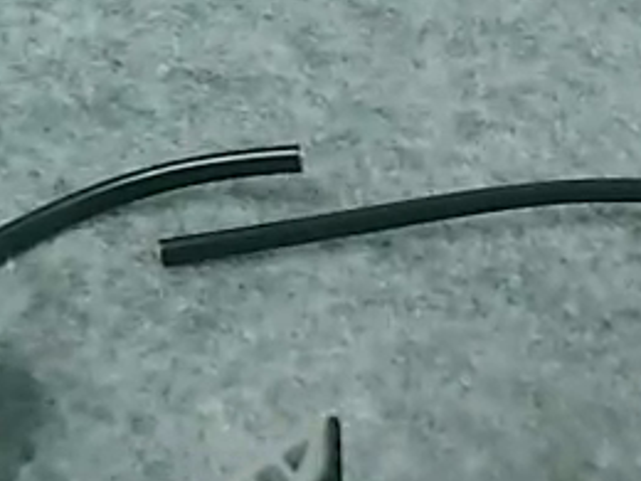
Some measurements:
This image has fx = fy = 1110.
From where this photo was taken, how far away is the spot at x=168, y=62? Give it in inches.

7.7 in

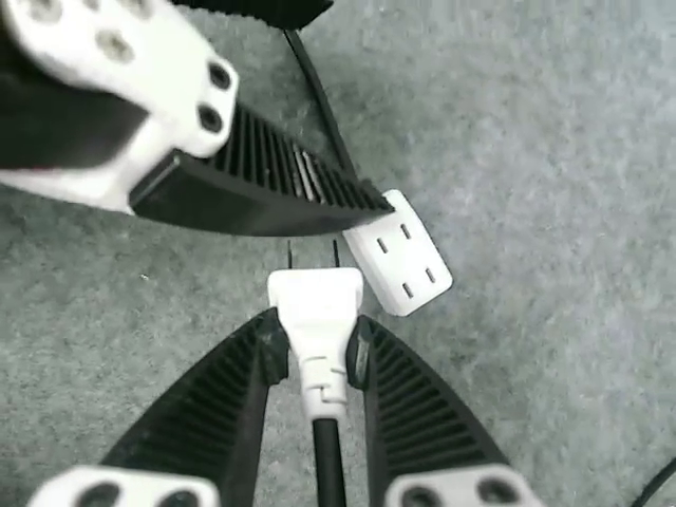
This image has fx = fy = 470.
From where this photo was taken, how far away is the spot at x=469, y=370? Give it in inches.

9.0 in

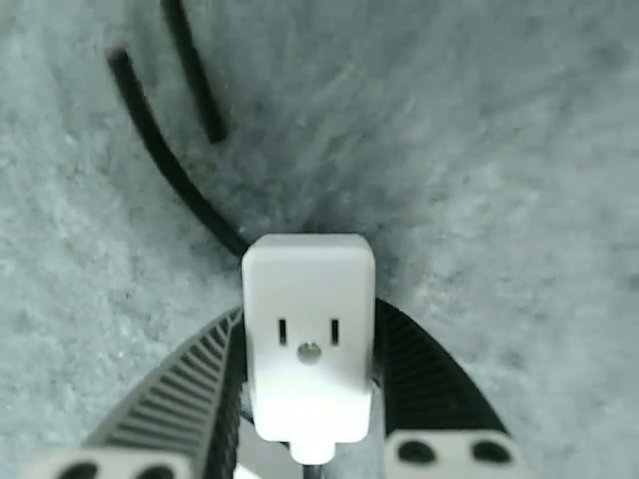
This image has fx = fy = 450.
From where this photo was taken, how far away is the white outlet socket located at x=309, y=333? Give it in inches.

4.4 in

